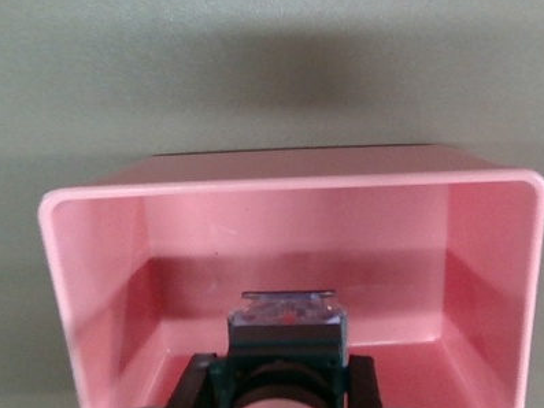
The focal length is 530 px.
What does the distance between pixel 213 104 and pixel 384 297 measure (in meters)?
0.11

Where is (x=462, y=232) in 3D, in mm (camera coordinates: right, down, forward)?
(78, 12, 211)

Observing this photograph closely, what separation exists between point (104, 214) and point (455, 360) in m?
0.16

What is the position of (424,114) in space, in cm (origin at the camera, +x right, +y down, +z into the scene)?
(6.3, -3.7, 21.4)

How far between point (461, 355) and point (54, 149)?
0.19 meters

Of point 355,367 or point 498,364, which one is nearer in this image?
point 355,367

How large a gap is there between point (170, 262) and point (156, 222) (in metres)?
0.02

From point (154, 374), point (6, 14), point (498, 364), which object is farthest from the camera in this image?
point (154, 374)

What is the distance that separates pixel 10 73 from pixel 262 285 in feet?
0.44

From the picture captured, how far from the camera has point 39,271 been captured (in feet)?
0.78

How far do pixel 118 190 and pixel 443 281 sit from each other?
5.92 inches

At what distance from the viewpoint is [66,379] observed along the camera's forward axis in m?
0.26

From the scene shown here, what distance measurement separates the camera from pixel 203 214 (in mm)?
227

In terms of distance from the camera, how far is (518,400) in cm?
17.4

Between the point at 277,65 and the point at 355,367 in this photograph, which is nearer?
the point at 355,367

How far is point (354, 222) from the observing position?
8.97 inches

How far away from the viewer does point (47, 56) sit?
0.694ft

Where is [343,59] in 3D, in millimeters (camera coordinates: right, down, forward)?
(28, -58, 208)

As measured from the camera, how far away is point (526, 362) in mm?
169

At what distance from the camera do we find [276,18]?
0.20 metres

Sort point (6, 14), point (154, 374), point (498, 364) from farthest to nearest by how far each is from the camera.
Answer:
1. point (154, 374)
2. point (6, 14)
3. point (498, 364)

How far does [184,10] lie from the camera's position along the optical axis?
0.20 metres

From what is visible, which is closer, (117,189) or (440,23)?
(117,189)
